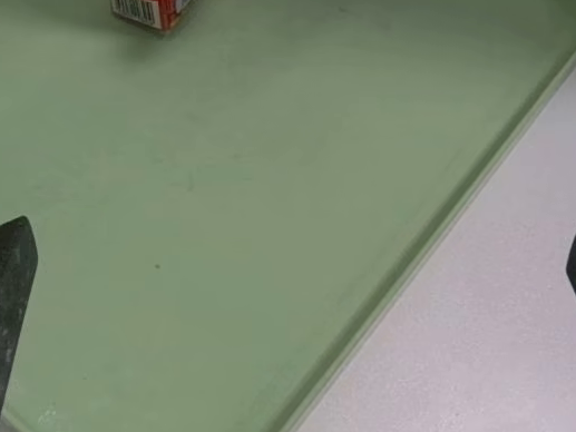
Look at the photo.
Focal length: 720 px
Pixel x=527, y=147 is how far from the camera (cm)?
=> 37.9 centimeters
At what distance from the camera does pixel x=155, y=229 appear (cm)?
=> 31.7 centimeters
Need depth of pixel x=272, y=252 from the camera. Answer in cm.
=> 32.2 centimeters
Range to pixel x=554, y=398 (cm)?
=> 31.2 centimeters
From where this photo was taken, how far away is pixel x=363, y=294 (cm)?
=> 32.0 centimeters
